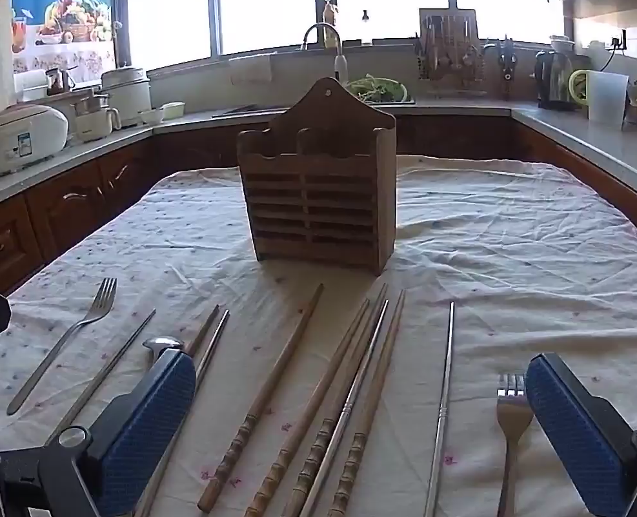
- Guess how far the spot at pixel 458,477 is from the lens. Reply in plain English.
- Looks like 0.177 m.
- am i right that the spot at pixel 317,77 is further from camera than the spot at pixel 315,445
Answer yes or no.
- yes
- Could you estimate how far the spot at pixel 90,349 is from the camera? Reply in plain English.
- The depth is 0.304 m.
